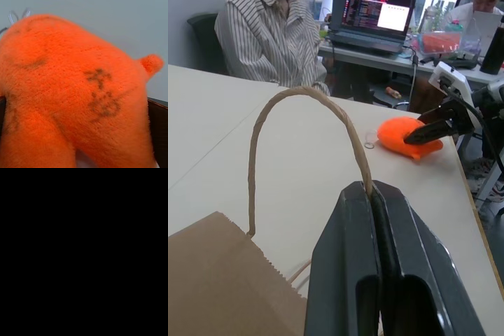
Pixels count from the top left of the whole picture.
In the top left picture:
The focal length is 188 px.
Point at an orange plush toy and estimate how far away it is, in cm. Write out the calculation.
Pixel: (68, 106)
Edge pixels: (5, 105), (147, 105)
Apparent size = 147 - 5 = 142 px
Real size ~ 6.4 cm
Distance = focal length * real size / apparent size = 188 * 6.4 / 142 = 8.5 cm
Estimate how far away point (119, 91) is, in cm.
7.9
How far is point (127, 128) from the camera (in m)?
0.076
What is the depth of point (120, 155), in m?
0.077
